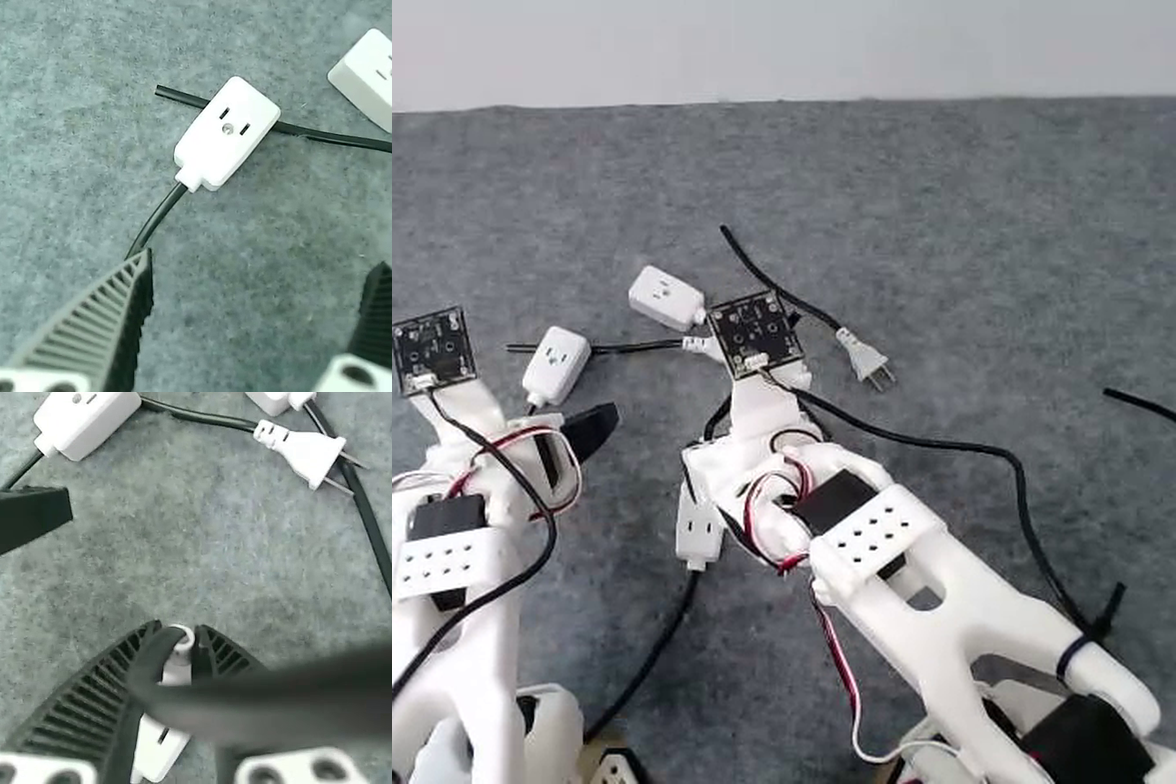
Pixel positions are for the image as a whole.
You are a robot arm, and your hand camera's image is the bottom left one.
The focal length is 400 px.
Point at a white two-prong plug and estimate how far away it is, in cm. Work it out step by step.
Position in the image: (303, 449)
Edge pixels: (301, 477), (311, 432)
Apparent size = √((311 - 301)² + (477 - 432)²) = 46 px
Physical size ≈ 2.0 cm
Depth = focal length × physical size / apparent size = 400 × 2.0 / 46 = 17.4 cm
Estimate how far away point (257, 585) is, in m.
0.182
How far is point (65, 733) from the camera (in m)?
0.084
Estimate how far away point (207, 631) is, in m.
0.131
